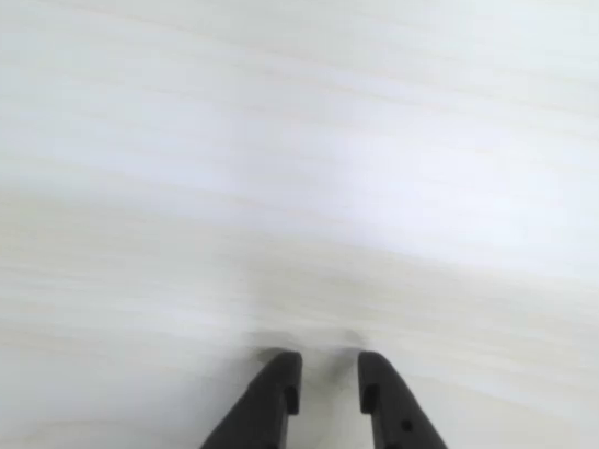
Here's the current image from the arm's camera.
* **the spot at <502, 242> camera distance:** 0.12 m
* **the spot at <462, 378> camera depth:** 0.12 m
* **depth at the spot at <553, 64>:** 0.13 m
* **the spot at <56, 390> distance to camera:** 0.11 m
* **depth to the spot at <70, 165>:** 0.12 m
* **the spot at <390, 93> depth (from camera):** 0.13 m
